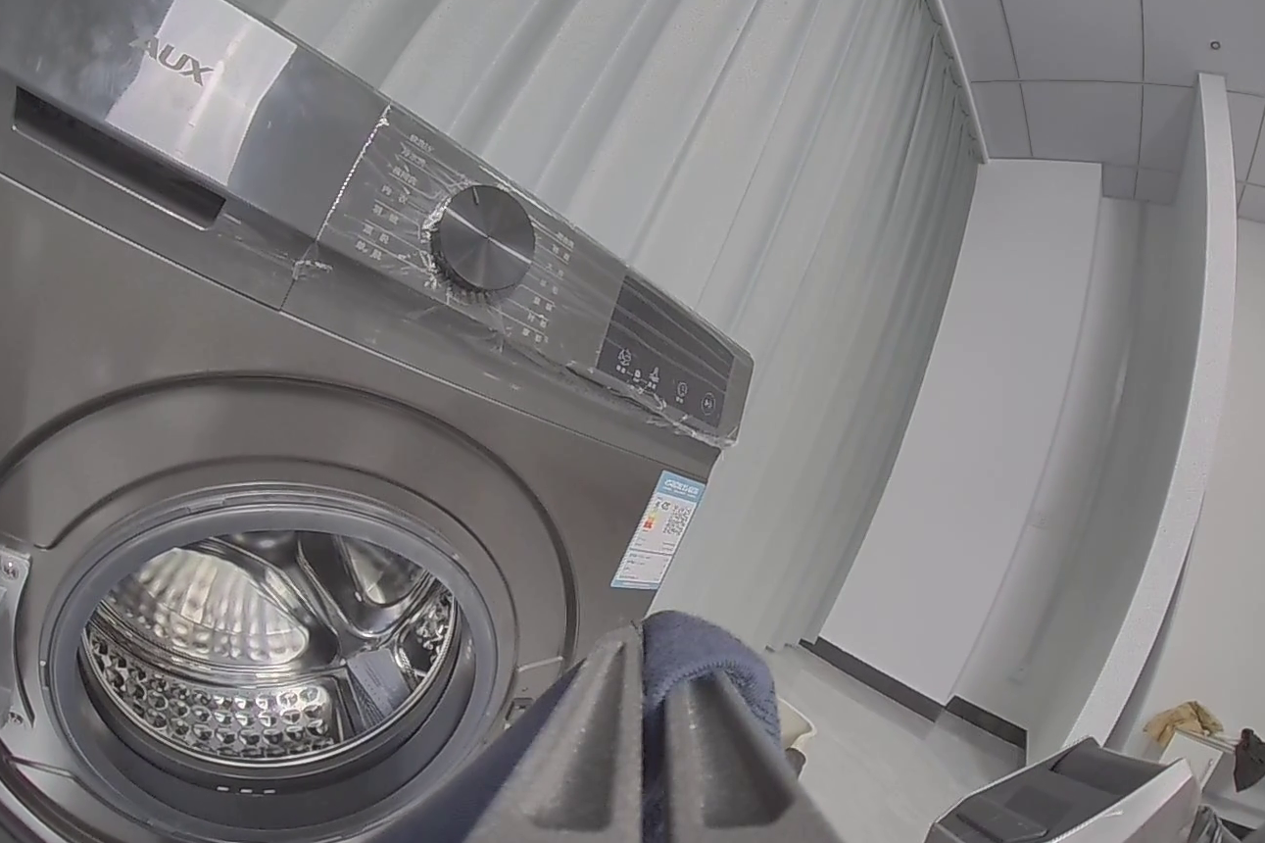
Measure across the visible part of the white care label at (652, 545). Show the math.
Actual size ≈ 11.2 cm
Endpoints: (633, 589), (684, 477)
Size in the image = √((684 − 633)² + (589 − 477)²) = 123 px
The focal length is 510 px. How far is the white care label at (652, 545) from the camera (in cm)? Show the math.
Distance = focal length × actual size ÷ size in the image = 510 × 11.2 ÷ 123 = 46.4 cm
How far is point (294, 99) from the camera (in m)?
0.203
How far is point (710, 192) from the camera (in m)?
1.151
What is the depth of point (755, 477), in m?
1.534
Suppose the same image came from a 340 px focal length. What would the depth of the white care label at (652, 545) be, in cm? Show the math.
Distance = focal length × actual size ÷ size in the image = 340 × 11.2 ÷ 123 = 31.0 cm
